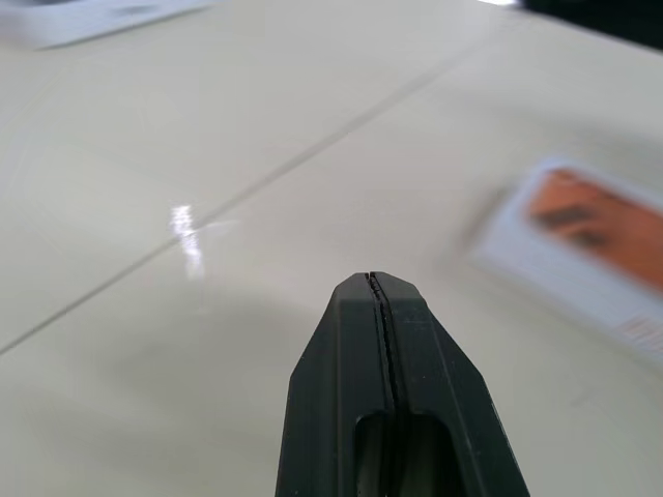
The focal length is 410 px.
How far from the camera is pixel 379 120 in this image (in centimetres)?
26.6

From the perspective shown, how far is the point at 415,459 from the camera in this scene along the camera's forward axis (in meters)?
0.060

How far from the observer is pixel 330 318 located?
2.90 inches

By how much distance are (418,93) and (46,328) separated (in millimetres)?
270

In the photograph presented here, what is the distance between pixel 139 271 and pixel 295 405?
0.384 ft

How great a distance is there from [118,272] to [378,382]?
0.128 meters

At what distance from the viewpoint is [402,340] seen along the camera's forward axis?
2.65 inches

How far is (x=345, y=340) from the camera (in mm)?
66

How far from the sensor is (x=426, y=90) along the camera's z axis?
30.6 centimetres

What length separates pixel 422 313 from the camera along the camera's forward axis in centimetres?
7.4

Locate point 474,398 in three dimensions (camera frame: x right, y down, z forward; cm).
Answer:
(2.2, 2.3, 6.2)

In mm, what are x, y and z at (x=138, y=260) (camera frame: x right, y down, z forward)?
(-75, 4, 158)

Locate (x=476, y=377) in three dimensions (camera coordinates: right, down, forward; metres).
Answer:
(0.023, 0.020, 0.065)

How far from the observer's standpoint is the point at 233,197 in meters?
0.194

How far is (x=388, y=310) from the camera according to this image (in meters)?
0.073
